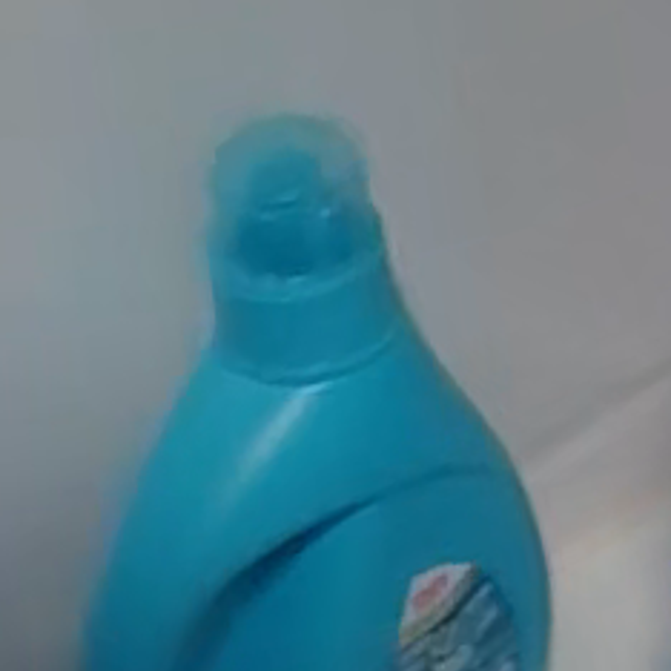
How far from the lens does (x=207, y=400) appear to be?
15.60 inches

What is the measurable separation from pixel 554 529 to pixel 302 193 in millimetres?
249

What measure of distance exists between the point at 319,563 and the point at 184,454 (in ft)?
0.145

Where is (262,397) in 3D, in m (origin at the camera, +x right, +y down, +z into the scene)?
(-0.018, 0.015, 0.392)

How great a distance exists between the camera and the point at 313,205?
369 millimetres

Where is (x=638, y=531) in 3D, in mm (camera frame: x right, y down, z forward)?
(110, 72, 578)

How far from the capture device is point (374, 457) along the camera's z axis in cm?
40.3

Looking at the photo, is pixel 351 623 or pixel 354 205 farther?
pixel 351 623

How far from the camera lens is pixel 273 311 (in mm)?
382

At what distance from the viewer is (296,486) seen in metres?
0.400

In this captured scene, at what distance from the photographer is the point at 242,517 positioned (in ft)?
1.320

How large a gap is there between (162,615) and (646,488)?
0.229 meters

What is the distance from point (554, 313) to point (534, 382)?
3.7 centimetres

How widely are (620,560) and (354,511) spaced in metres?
0.201

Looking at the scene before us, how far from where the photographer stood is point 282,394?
39.1cm

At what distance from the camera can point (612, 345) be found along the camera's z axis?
2.548 ft

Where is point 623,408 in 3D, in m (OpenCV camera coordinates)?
(0.104, 0.026, 0.575)

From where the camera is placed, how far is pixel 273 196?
1.219 ft

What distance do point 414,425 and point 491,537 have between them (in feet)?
0.178
